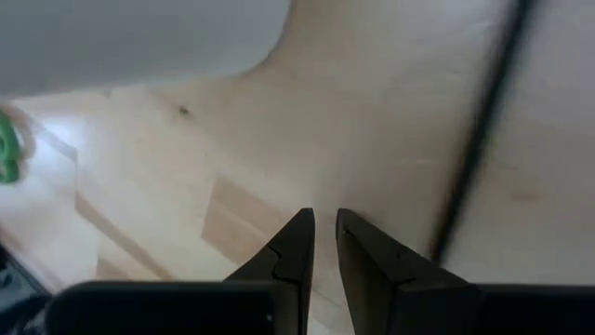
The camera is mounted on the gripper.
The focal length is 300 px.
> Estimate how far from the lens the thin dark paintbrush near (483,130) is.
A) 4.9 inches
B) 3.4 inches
B)
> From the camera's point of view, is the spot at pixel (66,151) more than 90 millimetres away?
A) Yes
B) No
A)
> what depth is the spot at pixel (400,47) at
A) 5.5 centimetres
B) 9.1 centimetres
B)
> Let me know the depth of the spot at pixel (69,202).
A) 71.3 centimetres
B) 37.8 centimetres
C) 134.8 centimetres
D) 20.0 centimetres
D)
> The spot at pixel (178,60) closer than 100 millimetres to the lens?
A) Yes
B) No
A)
